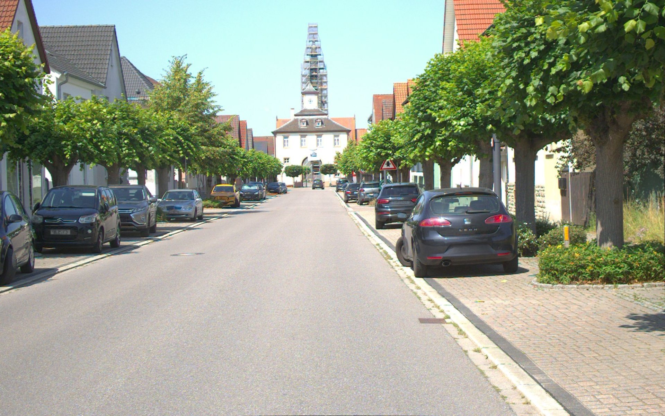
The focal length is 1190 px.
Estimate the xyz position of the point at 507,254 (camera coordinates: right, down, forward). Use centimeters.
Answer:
(281, 79, 1881)

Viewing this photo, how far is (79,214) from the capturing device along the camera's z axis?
28.3m

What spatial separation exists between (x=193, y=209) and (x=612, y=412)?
44079 mm

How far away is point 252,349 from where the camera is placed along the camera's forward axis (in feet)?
36.4

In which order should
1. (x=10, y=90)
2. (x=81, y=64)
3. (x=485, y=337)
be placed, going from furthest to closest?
(x=81, y=64) > (x=10, y=90) > (x=485, y=337)

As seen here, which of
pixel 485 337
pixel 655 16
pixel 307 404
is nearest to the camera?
pixel 307 404

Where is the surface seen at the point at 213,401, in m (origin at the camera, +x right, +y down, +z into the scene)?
(-0.83, 1.40, 8.45)

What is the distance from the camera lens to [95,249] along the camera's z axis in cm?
2966

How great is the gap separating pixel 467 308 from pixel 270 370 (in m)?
5.35

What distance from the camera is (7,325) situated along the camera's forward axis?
1371 centimetres

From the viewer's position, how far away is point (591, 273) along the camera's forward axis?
16.3 meters

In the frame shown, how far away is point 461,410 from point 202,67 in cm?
5642

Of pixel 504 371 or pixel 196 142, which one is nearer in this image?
pixel 504 371

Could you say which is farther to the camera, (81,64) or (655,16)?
(81,64)

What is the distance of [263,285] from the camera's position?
18.2 metres

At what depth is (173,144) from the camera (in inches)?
1936

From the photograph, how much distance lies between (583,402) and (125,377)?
3598 millimetres

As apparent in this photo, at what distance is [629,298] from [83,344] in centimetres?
703

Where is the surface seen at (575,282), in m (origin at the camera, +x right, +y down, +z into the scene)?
(3.36, 1.08, 16.32)

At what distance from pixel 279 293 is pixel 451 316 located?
349 centimetres

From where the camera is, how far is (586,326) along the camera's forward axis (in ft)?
41.2

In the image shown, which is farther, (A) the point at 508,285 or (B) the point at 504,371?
(A) the point at 508,285

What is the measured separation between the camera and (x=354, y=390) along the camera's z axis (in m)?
9.03
